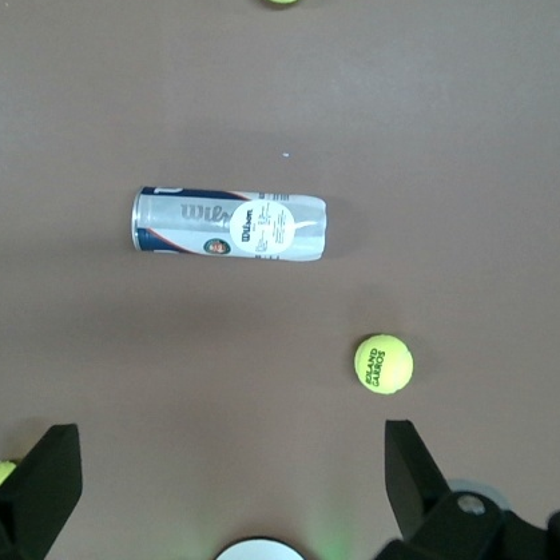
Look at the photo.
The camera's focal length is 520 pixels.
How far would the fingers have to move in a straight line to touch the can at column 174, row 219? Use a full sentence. The distance separating the can at column 174, row 219 from the fingertips is 0.415m.
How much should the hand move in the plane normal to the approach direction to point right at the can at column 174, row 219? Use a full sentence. In the gripper frame, pointing the fingers straight at the can at column 174, row 219 calls for a shift of 0.086m to the left and 0.037m up.
